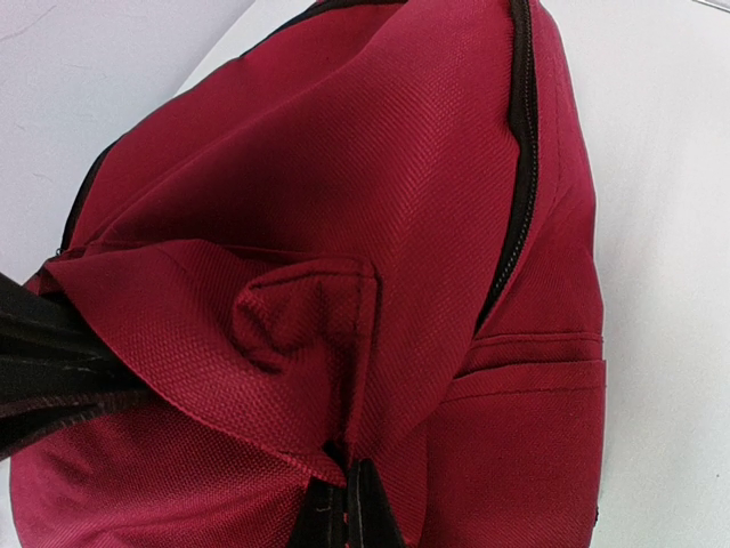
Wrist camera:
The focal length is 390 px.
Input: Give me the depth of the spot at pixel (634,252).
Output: around 192 millimetres
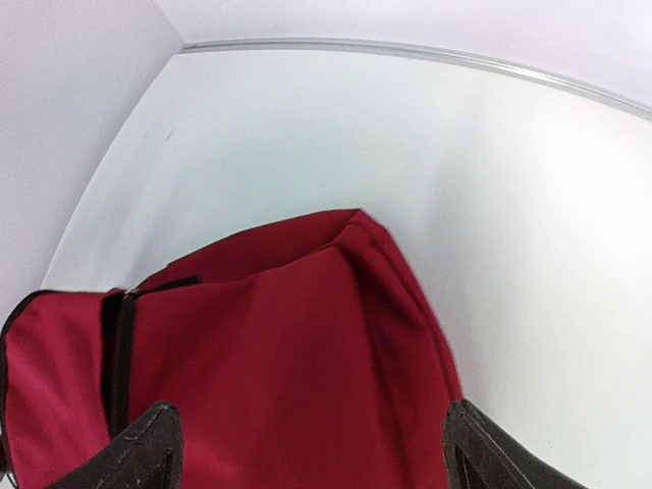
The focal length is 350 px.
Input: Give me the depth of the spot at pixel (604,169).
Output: around 288 millimetres
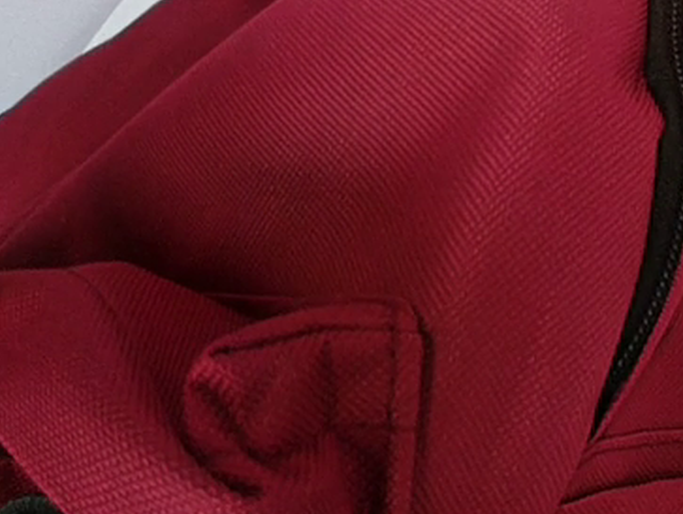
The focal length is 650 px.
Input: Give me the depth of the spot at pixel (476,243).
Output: around 94 millimetres
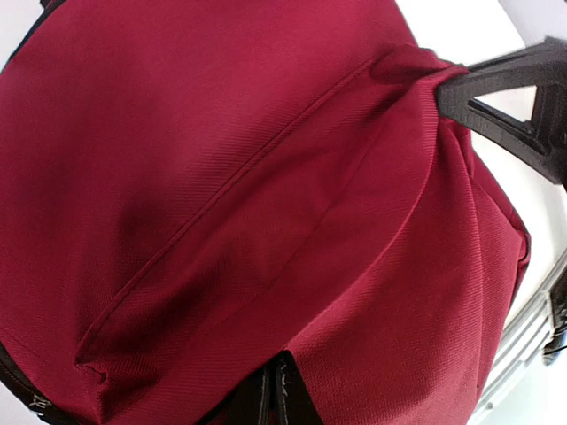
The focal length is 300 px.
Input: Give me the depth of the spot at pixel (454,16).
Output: around 333 millimetres
